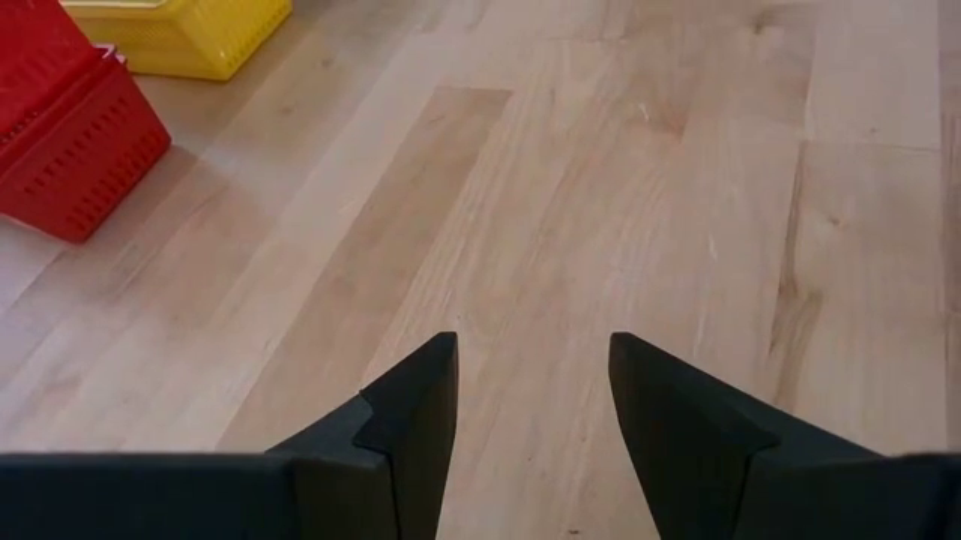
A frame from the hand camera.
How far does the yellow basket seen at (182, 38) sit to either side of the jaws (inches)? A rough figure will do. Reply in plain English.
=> The horizontal offset in the image from the tool tip to the yellow basket seen at (182, 38) is 8 inches left.
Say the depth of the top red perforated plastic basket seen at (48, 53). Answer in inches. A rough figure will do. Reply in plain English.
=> The top red perforated plastic basket seen at (48, 53) has a depth from the camera of 10 inches.
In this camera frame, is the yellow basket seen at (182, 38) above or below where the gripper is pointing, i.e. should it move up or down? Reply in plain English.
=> Judging by the wrist camera, the tool tip reaches alignment with the yellow basket seen at (182, 38) by moving up.
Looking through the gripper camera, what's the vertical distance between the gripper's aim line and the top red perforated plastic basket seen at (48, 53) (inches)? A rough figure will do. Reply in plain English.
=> To bring the jaws onto the top red perforated plastic basket seen at (48, 53) vertically in the wrist view, the gripper should travel 3 inches up.
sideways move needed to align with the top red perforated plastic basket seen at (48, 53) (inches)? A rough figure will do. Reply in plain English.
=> Measured sideways from the fingers, the position of the top red perforated plastic basket seen at (48, 53) is 9 inches left.
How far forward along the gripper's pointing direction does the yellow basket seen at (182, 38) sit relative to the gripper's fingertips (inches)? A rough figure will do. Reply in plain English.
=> The fingertips would draw even with the yellow basket seen at (182, 38) after a forward move of 10 inches.
